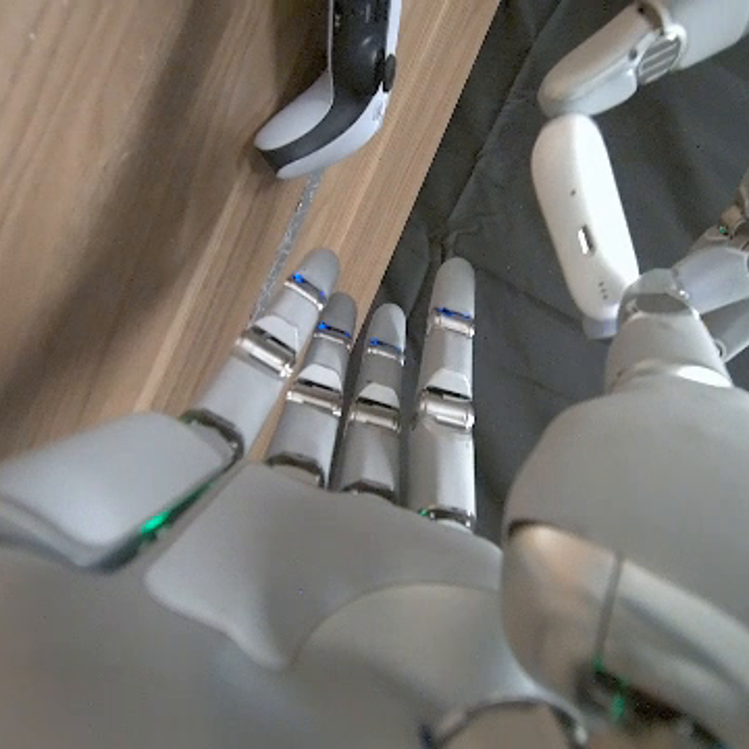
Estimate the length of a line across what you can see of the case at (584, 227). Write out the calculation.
Actual span ≈ 2.2 cm
Edge pixels: (549, 237), (625, 216)
Span in pixels = √((625 − 549)² + (237 − 216)²) = 79 px
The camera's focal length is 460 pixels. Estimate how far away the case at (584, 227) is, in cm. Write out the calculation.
Distance = focal length × actual span / span in pixels = 460 × 2.2 / 79 = 12.8 cm
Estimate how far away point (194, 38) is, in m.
0.199
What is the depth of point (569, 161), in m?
0.133
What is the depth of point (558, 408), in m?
0.588
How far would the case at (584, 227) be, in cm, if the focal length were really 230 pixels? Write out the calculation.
Distance = focal length × actual span / span in pixels = 230 × 2.2 / 79 = 6.4 cm
